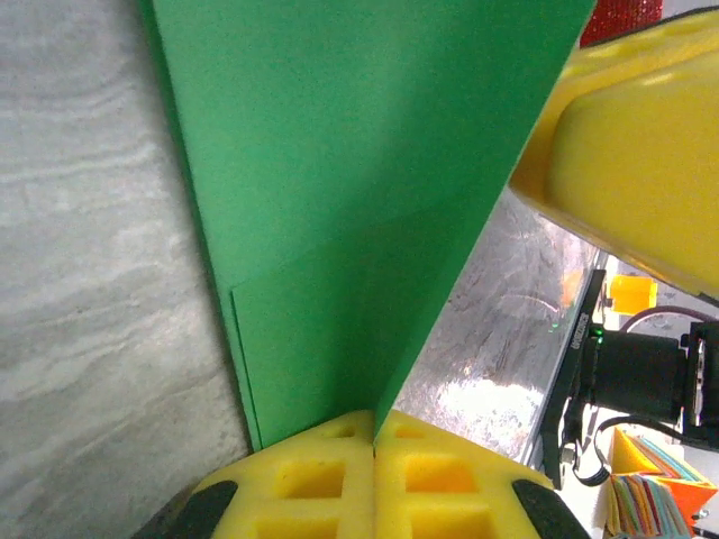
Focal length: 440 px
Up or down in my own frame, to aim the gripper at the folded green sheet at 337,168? Up.
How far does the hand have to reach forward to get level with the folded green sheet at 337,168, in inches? 0.4 in.
